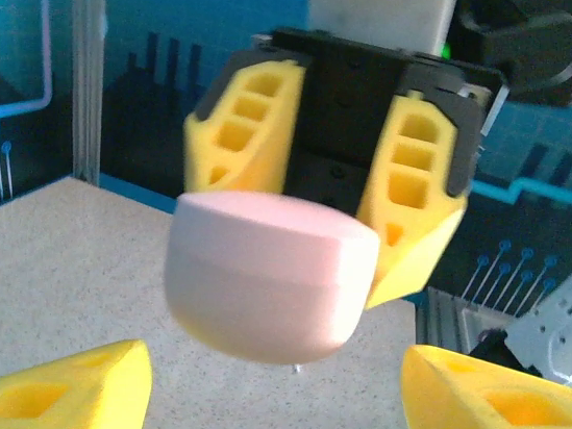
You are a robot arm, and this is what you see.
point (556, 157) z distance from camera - 61.4 cm
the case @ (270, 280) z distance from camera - 6.2 cm
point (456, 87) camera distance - 12.8 cm
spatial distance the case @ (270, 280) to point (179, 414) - 42.2 cm
